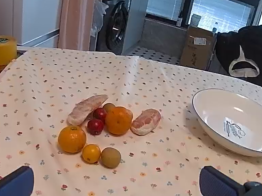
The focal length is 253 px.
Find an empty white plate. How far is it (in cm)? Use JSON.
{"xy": [222, 113], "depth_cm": 50.0}
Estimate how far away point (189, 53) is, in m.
2.591
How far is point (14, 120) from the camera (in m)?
0.381
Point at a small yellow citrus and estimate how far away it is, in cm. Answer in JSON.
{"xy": [91, 153], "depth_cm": 33.3}
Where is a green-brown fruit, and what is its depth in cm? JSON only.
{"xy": [111, 157], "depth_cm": 33.2}
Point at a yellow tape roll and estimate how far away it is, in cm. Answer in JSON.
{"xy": [1, 50], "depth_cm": 52.8}
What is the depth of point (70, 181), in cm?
30.3
